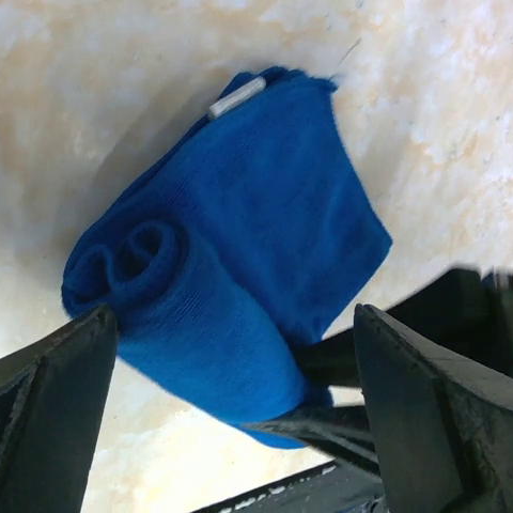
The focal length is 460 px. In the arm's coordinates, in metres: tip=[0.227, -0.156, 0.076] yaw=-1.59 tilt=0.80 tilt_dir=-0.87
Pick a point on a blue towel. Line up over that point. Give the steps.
Blue towel: pixel (231, 253)
Spot straight below the gripper: (201, 295)
Offset right in the image ≈ 0.037 m
Offset up in the image ≈ -0.003 m
Image right, in the arm's axes = (cos(yaw), sin(yaw)) = (cos(-1.59), sin(-1.59)) = (-0.019, -1.000)
Image up, in the arm's axes = (-sin(yaw), cos(yaw)) = (1.000, -0.019)
Move = offset right × image right + offset up × image up = 0.037 × (-0.019, -1.000) + (-0.003) × (1.000, -0.019) = (-0.004, -0.037) m
Target = tip + move = (0.227, -0.156) + (-0.004, -0.037) = (0.223, -0.193) m
Length of the move = √((-0.004)² + (-0.037)²) = 0.037 m
Already lined up (within 0.02 m)? 0.037 ≥ 0.02, so no
